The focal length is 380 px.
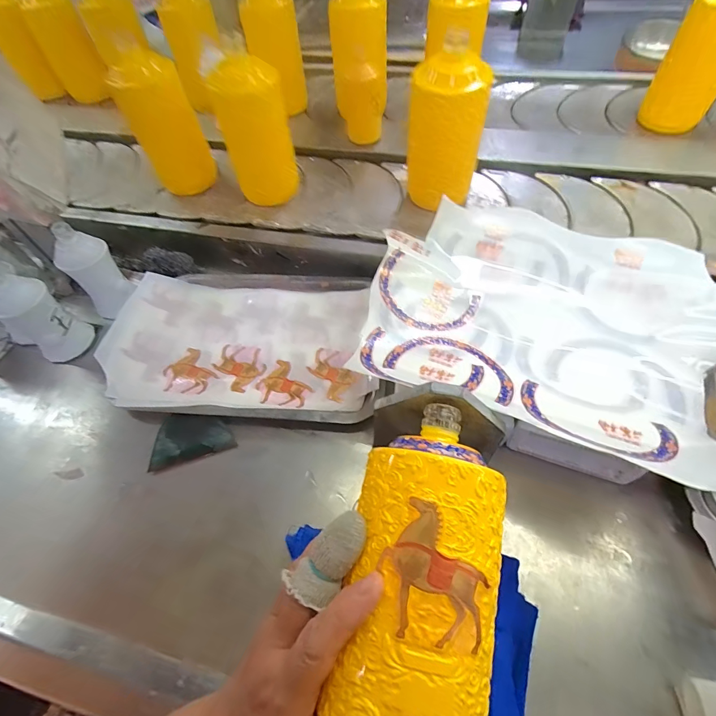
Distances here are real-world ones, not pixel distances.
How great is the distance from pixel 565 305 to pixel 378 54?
470mm

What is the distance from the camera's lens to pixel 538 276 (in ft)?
1.349

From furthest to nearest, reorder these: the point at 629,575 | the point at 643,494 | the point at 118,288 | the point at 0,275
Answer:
the point at 118,288
the point at 0,275
the point at 643,494
the point at 629,575

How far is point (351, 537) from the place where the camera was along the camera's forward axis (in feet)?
0.673

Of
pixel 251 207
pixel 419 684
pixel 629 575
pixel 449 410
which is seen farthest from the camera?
pixel 251 207

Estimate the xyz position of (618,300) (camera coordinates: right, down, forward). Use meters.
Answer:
(0.268, -0.059, 0.387)

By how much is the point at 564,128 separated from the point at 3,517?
3.038 ft

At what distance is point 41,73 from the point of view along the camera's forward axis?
0.692 metres

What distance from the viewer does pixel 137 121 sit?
47.9 centimetres

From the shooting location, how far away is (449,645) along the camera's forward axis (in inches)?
7.09

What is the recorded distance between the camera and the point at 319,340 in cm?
44.4

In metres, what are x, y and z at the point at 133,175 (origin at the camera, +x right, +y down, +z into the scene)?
(-0.371, -0.303, 0.621)

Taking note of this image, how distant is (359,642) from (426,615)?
38mm

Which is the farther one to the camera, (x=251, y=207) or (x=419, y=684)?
(x=251, y=207)

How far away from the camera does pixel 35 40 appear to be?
0.683m

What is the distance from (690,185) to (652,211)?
0.080 metres

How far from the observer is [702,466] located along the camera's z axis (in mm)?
252

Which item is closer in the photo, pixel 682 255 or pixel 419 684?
pixel 419 684

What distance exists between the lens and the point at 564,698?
256 millimetres

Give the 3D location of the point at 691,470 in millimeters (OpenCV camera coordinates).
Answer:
(217, 73, 244)

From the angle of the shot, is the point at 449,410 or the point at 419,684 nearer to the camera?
the point at 419,684

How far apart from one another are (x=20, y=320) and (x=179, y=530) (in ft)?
0.989

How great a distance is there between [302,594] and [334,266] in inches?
15.60
